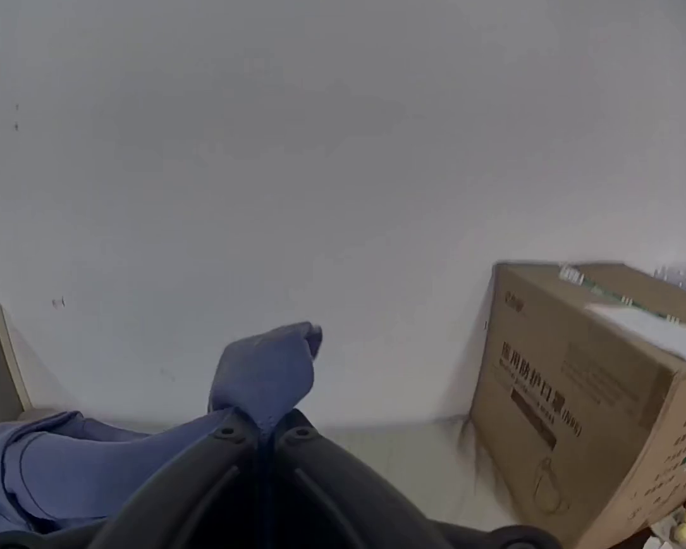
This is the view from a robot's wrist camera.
Input: How far is the spot at (375, 83) from me, looking through this camera (mm)?
Output: 805 millimetres
Input: How far does the spot at (327, 162) sit from the spot at (164, 251) (mm)?
Output: 476 millimetres
Input: What's the camera depth reading for the spot at (270, 133) (mm)?
Output: 805 millimetres
Input: please estimate depth for the spot at (337, 311)
[mm]
Output: 962 millimetres
